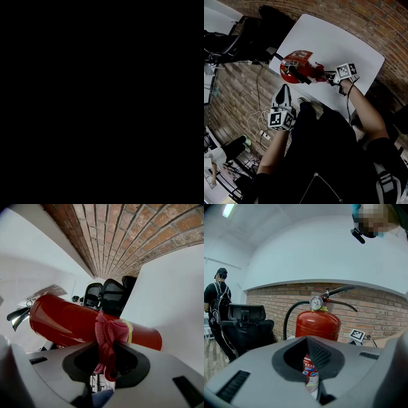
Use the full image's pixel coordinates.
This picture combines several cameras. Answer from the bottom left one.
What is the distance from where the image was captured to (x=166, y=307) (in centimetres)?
17.7

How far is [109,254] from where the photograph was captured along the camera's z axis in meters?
0.537

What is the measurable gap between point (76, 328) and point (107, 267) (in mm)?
1087

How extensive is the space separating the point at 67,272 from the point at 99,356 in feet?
10.180

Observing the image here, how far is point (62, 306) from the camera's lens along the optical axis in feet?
0.446

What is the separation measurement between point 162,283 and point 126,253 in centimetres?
39.3

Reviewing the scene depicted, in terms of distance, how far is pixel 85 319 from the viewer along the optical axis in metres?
0.131

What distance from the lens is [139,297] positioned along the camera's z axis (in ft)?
1.252

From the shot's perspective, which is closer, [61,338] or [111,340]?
[111,340]

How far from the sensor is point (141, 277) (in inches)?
16.31

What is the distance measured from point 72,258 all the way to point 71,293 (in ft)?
7.272

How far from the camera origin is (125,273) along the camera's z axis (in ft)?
2.843

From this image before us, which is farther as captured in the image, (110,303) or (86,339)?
(110,303)

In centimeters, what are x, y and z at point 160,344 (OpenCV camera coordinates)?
(19.8, 12.7, 14.0)

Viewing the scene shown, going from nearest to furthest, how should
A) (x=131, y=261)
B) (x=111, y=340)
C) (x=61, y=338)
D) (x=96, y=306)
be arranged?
(x=111, y=340), (x=61, y=338), (x=131, y=261), (x=96, y=306)

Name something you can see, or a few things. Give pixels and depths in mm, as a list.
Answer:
- pink cloth (109, 332): 92 mm

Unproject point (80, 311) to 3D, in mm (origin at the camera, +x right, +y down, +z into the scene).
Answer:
(-49, 11, 142)

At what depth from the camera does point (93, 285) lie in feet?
2.073
